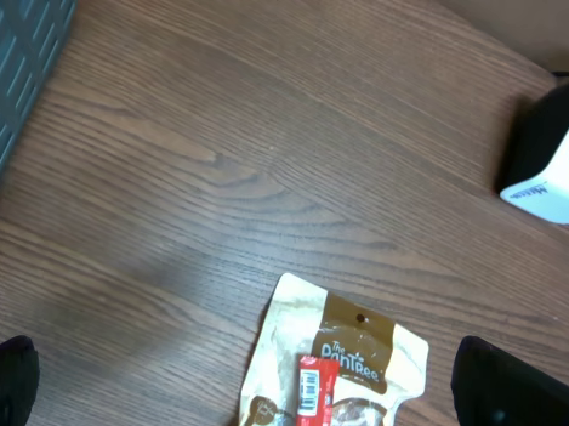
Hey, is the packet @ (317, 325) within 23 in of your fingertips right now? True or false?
True
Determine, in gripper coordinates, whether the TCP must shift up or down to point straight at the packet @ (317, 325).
Down
